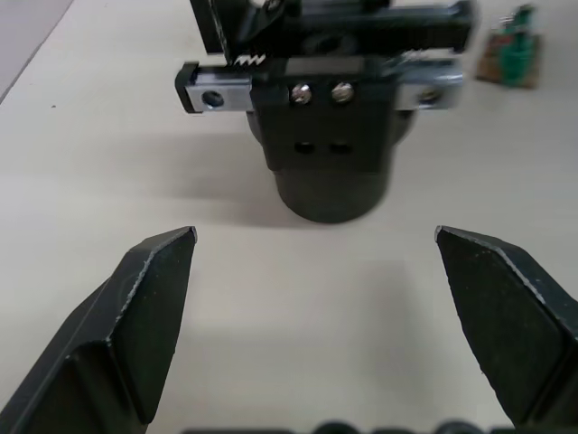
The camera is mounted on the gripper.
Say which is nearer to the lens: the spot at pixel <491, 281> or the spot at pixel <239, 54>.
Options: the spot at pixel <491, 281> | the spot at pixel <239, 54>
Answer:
the spot at pixel <491, 281>
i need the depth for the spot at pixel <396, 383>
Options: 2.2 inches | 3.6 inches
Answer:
3.6 inches
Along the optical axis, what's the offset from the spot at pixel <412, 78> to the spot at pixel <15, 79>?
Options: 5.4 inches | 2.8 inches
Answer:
5.4 inches
